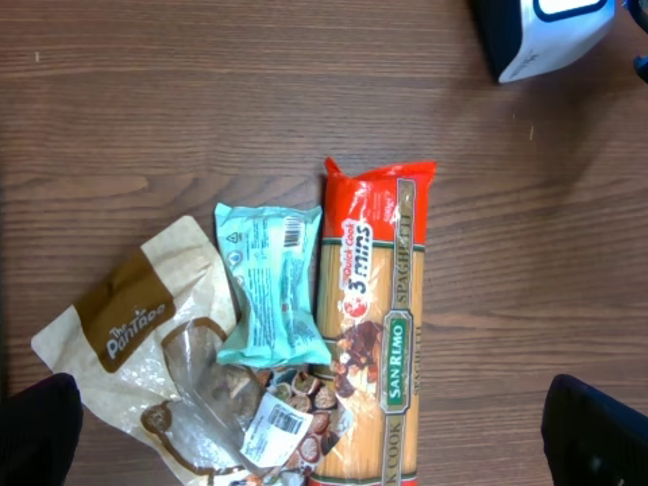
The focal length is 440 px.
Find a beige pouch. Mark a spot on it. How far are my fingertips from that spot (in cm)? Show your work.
Where the fingertips would meet: pixel (302, 399), depth ≈ 9.5 cm
Beige pouch: pixel (134, 339), depth ≈ 30.9 cm
Forward = object depth - fingertip depth = 30.9 - 9.5 = 21.4 cm
Right of the fingertips ≈ -12.1 cm
Down from the fingertips ≈ 3.3 cm
Distance = √(forward² + right² + down²) = √(21.4² + (-12.1)² + 3.3²) = 24.8 cm
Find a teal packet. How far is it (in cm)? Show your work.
Pixel: (266, 235)
Edges: (271, 207), (274, 366)
Span in pixels = √((274 - 271)² + (366 - 207)²) = 159 px
Real span ≈ 12.3 cm
Distance = focal length · real span / span in pixels = 440 · 12.3 / 159 = 34.0 cm
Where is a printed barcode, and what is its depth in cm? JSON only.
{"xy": [284, 420], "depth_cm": 30.9}
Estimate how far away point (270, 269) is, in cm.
33.3
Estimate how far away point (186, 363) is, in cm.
31.7
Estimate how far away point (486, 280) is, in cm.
39.0
